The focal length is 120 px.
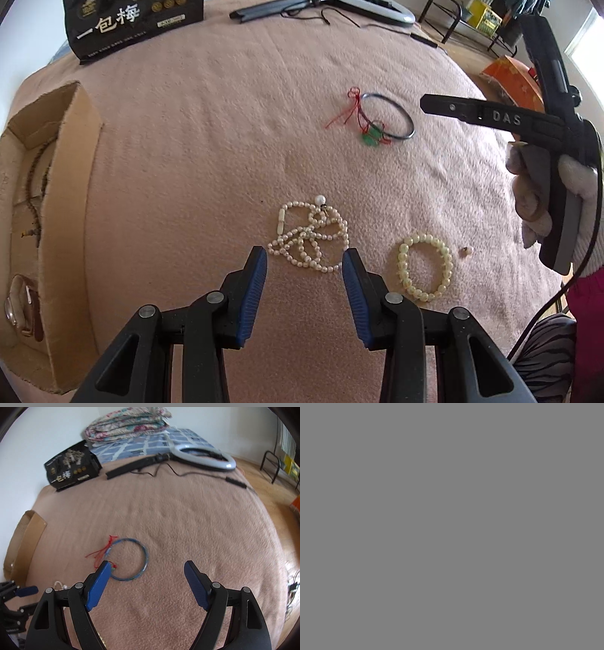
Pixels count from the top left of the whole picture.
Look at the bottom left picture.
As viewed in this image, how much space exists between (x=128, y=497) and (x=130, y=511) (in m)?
0.045

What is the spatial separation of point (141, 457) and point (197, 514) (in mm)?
324

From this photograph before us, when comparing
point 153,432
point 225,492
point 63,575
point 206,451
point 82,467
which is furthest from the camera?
point 153,432

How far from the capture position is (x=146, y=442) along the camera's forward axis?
1.853 feet

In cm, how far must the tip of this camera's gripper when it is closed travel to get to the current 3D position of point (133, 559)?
4.8

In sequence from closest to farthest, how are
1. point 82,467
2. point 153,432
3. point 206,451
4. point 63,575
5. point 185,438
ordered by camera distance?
point 63,575 → point 82,467 → point 206,451 → point 185,438 → point 153,432

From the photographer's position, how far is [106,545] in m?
0.191

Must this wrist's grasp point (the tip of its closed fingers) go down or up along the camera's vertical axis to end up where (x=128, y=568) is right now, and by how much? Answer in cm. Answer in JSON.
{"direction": "down", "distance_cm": 1.9}

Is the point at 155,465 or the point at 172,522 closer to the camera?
the point at 172,522

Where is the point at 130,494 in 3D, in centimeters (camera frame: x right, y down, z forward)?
(-3.9, -8.7, 25.8)

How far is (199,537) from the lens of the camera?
173 mm

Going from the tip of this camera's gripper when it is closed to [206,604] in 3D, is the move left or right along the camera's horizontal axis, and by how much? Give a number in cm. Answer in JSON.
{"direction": "right", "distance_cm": 3.8}

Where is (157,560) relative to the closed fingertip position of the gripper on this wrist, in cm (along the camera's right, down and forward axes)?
(1.4, 0.6, 3.5)

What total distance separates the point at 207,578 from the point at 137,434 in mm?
1063

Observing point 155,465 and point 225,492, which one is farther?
point 155,465

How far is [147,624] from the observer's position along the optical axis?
116 millimetres

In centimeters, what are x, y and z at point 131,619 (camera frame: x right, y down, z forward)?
(-2.2, 12.1, 12.3)

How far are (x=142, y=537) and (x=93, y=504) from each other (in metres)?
0.166

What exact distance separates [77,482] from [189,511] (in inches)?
15.84

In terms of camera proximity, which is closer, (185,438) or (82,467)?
(82,467)

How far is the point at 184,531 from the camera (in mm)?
183

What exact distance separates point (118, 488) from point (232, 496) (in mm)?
289

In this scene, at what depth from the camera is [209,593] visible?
0.063 metres

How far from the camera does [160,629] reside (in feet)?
0.362

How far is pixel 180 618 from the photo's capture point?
0.377ft

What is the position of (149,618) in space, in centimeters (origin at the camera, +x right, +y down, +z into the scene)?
(0.2, 11.6, 12.1)

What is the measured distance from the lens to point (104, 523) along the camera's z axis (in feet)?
0.726
